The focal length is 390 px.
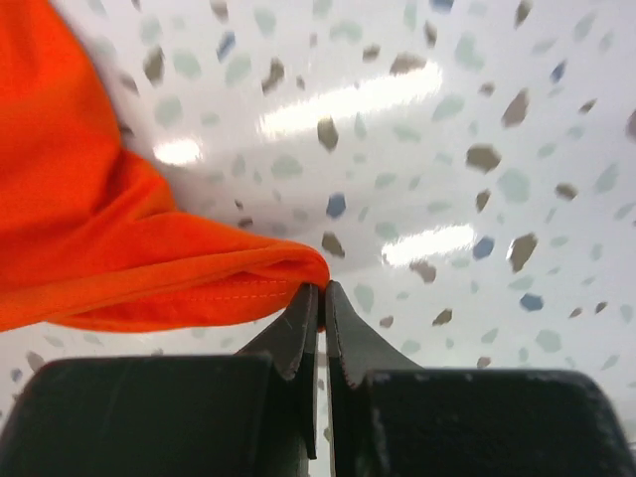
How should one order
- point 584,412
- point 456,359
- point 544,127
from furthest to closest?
point 456,359
point 544,127
point 584,412

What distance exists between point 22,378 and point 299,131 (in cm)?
27.0

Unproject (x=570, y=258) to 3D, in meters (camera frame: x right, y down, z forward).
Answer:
(0.160, 0.009, 0.254)

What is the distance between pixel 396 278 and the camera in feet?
0.852

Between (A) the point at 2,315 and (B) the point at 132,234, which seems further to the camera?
(B) the point at 132,234

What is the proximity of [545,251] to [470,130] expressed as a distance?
3.67 inches

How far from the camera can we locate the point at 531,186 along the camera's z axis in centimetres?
24.5

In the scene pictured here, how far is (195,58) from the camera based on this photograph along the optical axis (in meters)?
0.236

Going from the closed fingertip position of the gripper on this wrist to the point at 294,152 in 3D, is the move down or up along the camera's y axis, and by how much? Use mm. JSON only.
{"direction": "up", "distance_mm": 76}

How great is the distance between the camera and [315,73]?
236 millimetres

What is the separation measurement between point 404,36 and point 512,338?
0.680 feet

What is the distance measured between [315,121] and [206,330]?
15.9cm

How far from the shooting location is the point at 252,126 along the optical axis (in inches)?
9.57

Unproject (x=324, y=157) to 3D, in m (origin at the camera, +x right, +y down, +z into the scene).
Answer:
(-0.001, -0.055, 0.245)

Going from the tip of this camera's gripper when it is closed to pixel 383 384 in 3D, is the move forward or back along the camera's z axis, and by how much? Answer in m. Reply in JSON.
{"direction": "back", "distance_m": 0.115}

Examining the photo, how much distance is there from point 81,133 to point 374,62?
178 millimetres

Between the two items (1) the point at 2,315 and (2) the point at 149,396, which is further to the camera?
(1) the point at 2,315

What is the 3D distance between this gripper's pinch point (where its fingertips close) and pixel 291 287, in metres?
0.032

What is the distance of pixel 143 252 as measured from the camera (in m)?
0.212

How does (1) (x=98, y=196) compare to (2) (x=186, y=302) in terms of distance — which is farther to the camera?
(1) (x=98, y=196)

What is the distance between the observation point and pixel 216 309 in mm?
196

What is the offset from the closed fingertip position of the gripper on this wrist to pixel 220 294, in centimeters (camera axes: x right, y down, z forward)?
(-5.1, 0.7, 4.4)

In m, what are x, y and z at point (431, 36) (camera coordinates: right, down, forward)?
(0.063, -0.123, 0.229)

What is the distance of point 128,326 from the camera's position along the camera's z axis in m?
0.210

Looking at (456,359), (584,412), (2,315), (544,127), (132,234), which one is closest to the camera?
(584,412)

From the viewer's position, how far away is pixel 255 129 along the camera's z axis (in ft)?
0.798

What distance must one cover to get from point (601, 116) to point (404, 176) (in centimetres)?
12.4
